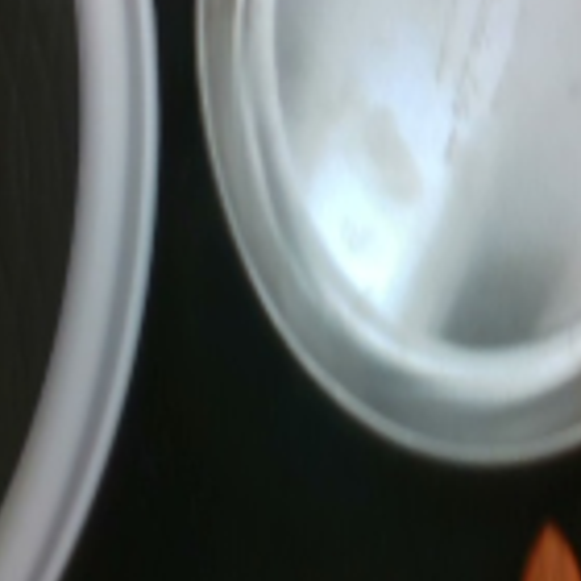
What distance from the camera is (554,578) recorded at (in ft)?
0.913

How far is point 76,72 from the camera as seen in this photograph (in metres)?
0.295

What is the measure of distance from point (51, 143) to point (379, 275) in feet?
0.323

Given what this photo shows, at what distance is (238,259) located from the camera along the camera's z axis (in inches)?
12.11

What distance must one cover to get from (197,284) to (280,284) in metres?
0.025

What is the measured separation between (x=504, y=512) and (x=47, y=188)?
14.7 centimetres

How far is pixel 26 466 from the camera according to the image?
29.8 cm

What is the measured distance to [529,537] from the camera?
297 millimetres

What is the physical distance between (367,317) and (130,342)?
6.9cm

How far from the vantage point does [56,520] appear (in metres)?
0.296

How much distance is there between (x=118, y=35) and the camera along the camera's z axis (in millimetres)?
293

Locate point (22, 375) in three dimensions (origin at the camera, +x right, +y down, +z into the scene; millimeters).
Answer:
(-77, 16, 301)

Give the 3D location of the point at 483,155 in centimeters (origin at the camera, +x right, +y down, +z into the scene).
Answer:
(5.7, -2.7, 29.8)

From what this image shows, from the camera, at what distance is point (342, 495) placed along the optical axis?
0.304m

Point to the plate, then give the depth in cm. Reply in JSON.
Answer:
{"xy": [491, 126], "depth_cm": 29.8}
